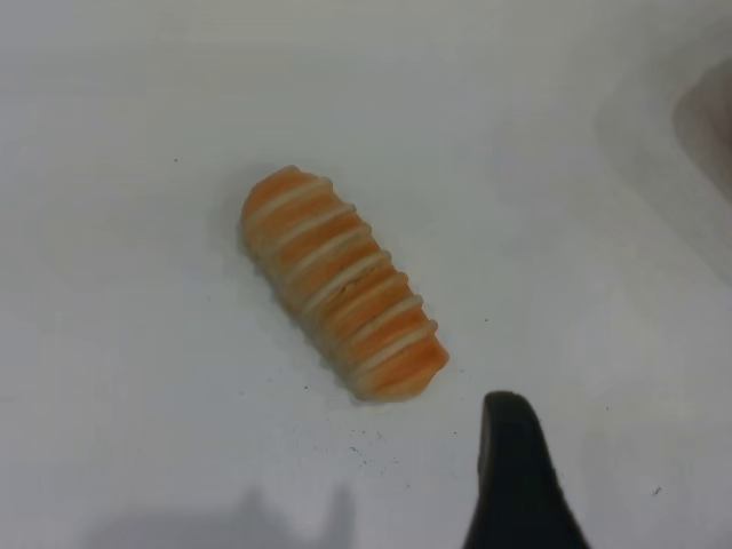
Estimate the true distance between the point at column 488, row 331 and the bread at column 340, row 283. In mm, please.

93

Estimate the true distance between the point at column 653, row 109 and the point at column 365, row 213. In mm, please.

200

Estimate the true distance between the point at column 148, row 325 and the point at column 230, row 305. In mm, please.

38

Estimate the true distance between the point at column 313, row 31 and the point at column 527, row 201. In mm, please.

151

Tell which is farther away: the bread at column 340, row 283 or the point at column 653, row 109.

point at column 653, row 109

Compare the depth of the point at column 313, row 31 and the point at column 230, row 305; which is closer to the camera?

point at column 230, row 305

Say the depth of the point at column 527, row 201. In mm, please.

389

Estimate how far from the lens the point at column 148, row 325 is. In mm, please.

321

